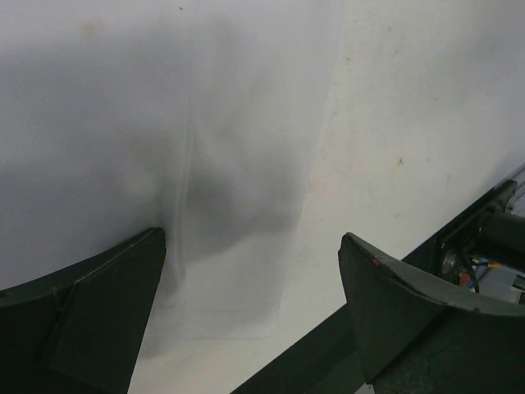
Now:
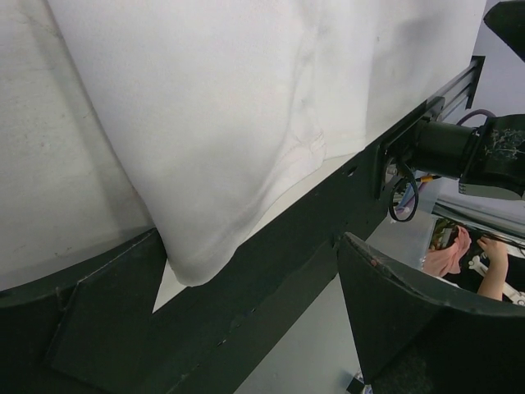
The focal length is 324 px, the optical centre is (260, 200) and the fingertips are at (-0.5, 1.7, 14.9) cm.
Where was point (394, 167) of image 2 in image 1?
[453, 257]
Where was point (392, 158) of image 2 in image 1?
[450, 250]
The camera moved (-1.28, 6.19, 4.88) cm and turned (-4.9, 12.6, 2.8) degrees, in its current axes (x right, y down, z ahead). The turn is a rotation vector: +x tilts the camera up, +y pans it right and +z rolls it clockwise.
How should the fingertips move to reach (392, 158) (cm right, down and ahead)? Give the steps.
Same point in image 1: (450, 250)
Lens distortion: small
Corrected for the turn = (450, 250) rotated by (4.9, -12.6, -2.8) degrees = (364, 212)
Parallax in y = 212 - 158 = 54 px
Pixels from centre = 212 - 200 = 12 px
Depth = (focal length * move down - pixels from centre * move ahead) / parallax = (324 * 6.19 - 12 * 4.88) / 54 = (2005.56 - 58.56) / 54 = 1947 / 54 = 36.1 cm
Right of the camera ≈ 14.8 cm
Down from the camera ≈ -4.8 cm
From the fingertips = (right, down, depth) - fingertips = (14.8, -4.8, 36.1) - (-0.5, 1.7, 14.9) = (15.3, -6.5, 21.2) cm
Would the fingertips close on that exact spot? no
